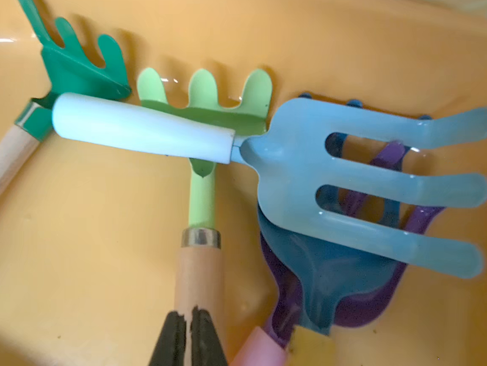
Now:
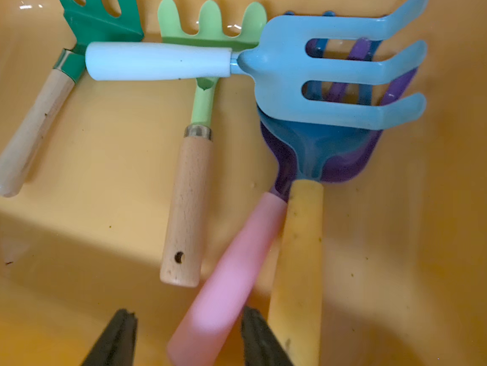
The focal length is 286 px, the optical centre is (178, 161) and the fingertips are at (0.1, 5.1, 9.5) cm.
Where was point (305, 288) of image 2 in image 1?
out of view
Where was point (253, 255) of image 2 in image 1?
out of view
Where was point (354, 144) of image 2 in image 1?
[376, 279]
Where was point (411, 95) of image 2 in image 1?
[461, 242]
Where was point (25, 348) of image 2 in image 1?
out of view
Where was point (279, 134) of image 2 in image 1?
[282, 252]
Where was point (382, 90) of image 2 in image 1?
[414, 206]
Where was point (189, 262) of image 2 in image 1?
out of view
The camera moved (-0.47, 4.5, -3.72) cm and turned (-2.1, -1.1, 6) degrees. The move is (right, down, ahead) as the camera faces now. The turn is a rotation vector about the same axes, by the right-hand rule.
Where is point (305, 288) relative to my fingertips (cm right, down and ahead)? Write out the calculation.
Same point in image 1: out of view, so can't triangulate
Depth ≈ 13.8 cm
Right of the camera ≈ 6.1 cm
Down from the camera ≈ 5.7 cm
From the fingertips = (right, down, depth) − fingertips = (6.1, 5.7, 13.8) − (0.1, 5.1, 9.5) = (6.0, 0.6, 4.3) cm
Between the fingers? no
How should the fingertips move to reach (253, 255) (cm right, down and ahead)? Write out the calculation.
Same point in image 1: out of view, so can't triangulate
Depth ≈ 15.6 cm
Right of the camera ≈ 4.1 cm
Down from the camera ≈ 4.8 cm
From the fingertips = (right, down, depth) − fingertips = (4.1, 4.8, 15.6) − (0.1, 5.1, 9.5) = (4.0, -0.3, 6.1) cm
Between the fingers? no
